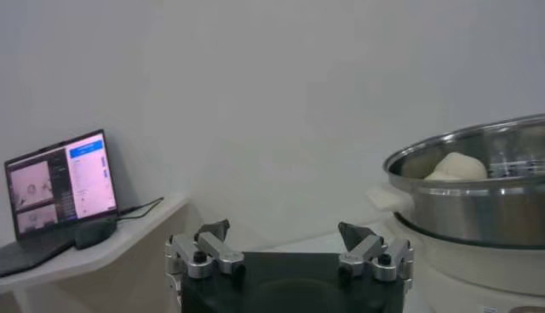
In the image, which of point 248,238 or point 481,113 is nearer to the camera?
point 481,113

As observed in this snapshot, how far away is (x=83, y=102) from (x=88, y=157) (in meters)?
0.159

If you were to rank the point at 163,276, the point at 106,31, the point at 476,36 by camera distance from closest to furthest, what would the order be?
the point at 476,36, the point at 106,31, the point at 163,276

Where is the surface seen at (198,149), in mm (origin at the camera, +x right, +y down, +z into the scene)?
(-208, -24, 776)

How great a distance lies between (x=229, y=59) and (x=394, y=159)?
48.3 centimetres

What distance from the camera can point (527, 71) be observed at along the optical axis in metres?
0.625

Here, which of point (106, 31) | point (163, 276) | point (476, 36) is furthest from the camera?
point (163, 276)

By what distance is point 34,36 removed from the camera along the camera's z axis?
77.9 cm

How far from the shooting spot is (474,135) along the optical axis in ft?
1.557

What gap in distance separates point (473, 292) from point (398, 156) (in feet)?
0.698

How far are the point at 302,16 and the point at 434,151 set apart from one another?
0.437 meters

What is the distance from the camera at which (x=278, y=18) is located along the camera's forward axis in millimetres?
684

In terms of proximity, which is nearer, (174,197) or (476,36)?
(476,36)

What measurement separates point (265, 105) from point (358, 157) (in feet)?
0.908

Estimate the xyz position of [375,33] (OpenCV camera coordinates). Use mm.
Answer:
(242, -294, 660)

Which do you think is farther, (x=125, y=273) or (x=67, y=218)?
(x=125, y=273)

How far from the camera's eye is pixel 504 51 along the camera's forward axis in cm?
62.6

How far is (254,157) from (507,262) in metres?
0.572

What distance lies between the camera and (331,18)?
66.7 centimetres

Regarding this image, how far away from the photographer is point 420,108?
67.7 centimetres

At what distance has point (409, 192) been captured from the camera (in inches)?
13.29

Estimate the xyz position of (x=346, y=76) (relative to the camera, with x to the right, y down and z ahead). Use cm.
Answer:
(17.8, -19.9, 68.9)

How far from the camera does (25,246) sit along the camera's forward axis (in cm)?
71.5
